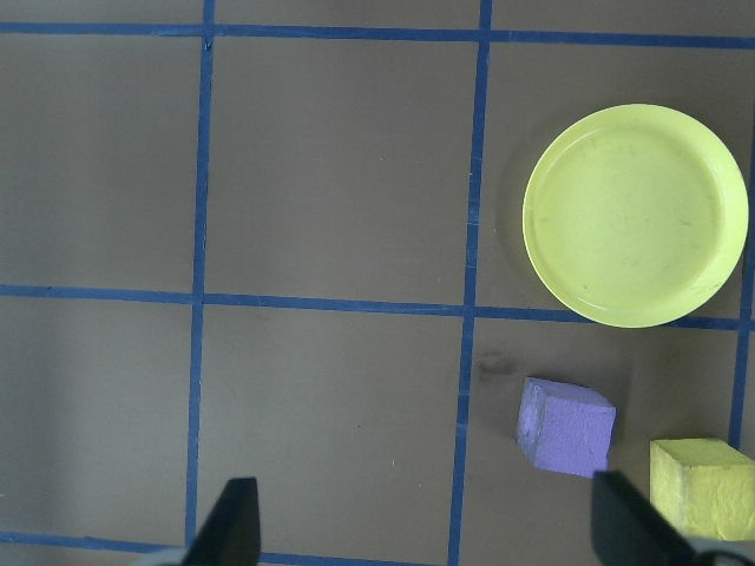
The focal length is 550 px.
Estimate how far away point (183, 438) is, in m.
0.504
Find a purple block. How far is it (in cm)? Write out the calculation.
Location: (568, 419)
Endpoints: (519, 420), (610, 435)
Apparent size = sqrt((610 - 519)^2 + (435 - 420)^2) = 92 px
Physical size ≈ 7.7 cm
Distance = focal length * physical size / apparent size = 550 * 7.7 / 92 = 46.0 cm
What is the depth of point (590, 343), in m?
0.478
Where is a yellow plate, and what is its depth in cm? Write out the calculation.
Location: (635, 211)
Endpoints: (635, 105), (635, 326)
Apparent size = 326 - 105 = 221 px
Physical size ≈ 18.4 cm
Distance = focal length * physical size / apparent size = 550 * 18.4 / 221 = 45.8 cm
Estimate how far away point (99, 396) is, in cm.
50.5
